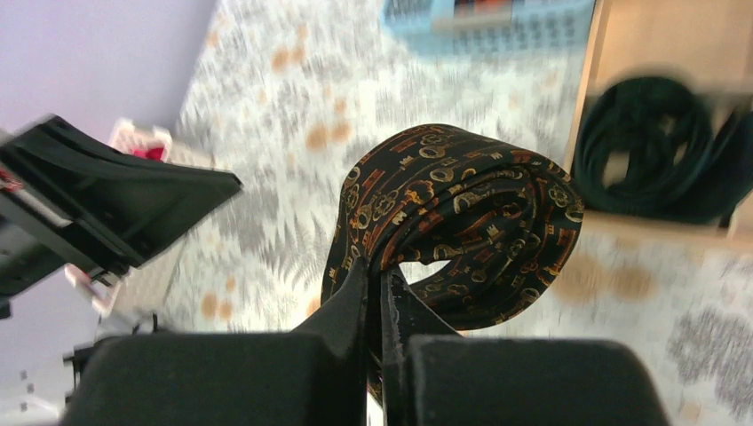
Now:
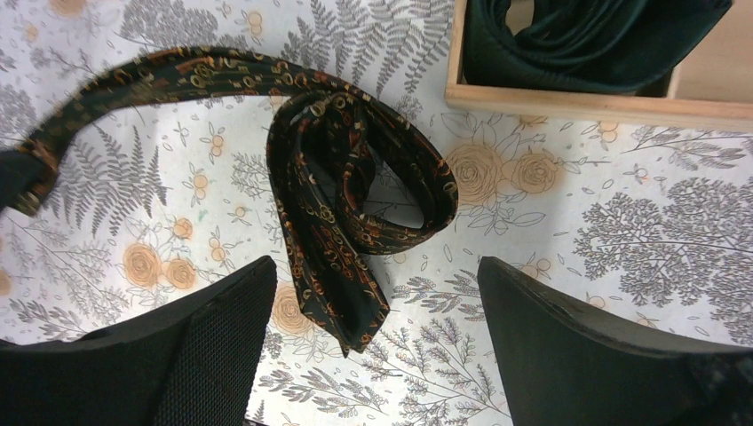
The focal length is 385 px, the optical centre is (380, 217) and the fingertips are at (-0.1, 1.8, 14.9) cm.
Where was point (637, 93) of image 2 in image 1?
[710, 227]
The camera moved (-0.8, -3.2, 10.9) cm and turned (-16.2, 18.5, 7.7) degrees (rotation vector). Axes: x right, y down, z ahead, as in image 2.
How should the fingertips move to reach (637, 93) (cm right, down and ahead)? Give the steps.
Same point in image 1: (710, 227)
Lens distortion: small
With the camera's turn undone = (710, 227) rotated by (16.2, -18.5, -7.7) degrees = (537, 93)
Shift in x = 537 - 637 = -100 px
Pixels from centre = 537 - 380 = 157 px
Depth = (focal length * move right - pixels from centre * move ahead) / shift = (385 * (-0.8) - 157 * 10.9) / (-100) = (-308 - 1711.3) / (-100) = -2019.3 / (-100) = 20.2 cm
Right of the camera ~ 13.7 cm
Down from the camera ~ -6.6 cm
From the fingertips = (right, down, depth) - fingertips = (13.7, -6.6, 20.2) - (-0.1, 1.8, 14.9) = (13.8, -8.4, 5.3) cm
Between the fingers? no
